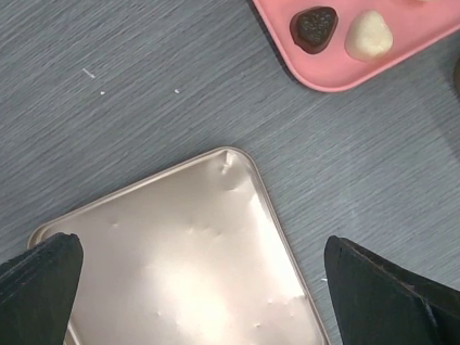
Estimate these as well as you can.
Input: Give your best guess for how wide the dark chocolate at x=312, y=26 is.
Output: Approx. 0.031 meters
Input: Please report the distance between the lens and the dark chocolate at x=312, y=26.
Output: Approx. 0.285 meters
